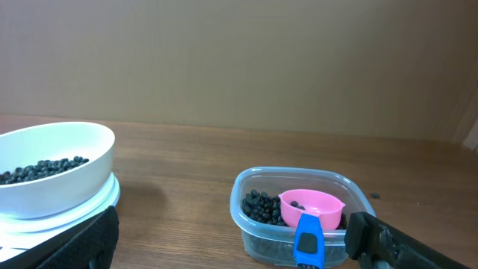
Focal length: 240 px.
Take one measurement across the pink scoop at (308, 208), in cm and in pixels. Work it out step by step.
Physical span ≈ 6.9 cm
Edges: (280, 206), (341, 212)
Apparent span = √((341 - 280)² + (212 - 206)²) = 61 px
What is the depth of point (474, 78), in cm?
55.8
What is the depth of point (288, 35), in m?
0.54
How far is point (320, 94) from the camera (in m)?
0.60
